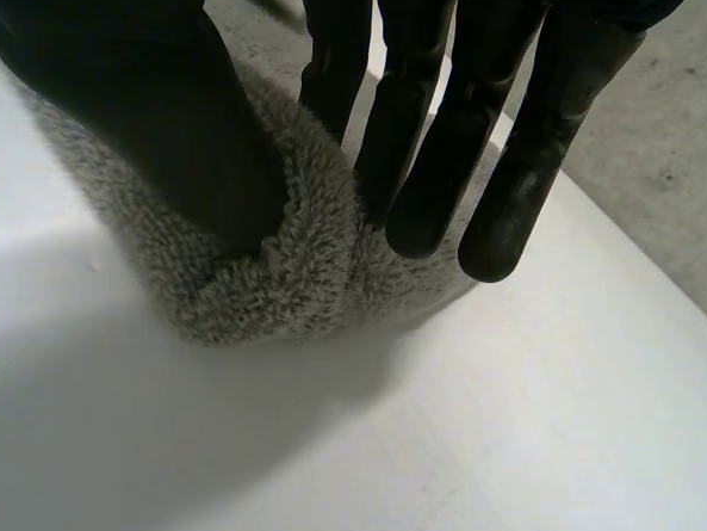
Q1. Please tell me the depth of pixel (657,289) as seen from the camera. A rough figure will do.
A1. 0.50 m

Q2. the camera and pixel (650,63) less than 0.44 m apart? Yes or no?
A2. No

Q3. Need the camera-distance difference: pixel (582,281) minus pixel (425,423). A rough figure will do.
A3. 0.19 m

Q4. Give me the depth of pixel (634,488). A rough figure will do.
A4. 0.21 m

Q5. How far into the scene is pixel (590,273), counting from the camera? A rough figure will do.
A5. 0.38 m

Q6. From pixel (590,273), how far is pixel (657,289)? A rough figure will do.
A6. 0.17 m

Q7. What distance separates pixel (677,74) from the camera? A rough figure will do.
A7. 0.54 m

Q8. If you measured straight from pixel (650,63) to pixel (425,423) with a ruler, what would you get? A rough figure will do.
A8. 0.59 m

